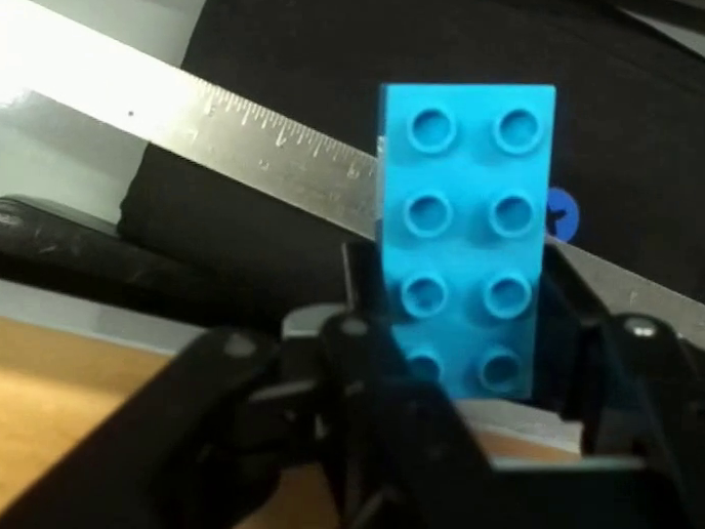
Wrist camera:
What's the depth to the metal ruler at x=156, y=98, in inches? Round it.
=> 10 in
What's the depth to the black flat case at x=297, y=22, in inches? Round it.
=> 10 in
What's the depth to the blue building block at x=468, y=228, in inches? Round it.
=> 6 in
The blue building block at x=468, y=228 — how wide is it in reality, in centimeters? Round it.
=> 3 cm
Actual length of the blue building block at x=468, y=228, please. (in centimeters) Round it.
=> 6 cm
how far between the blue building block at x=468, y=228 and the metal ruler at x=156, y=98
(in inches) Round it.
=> 5 in
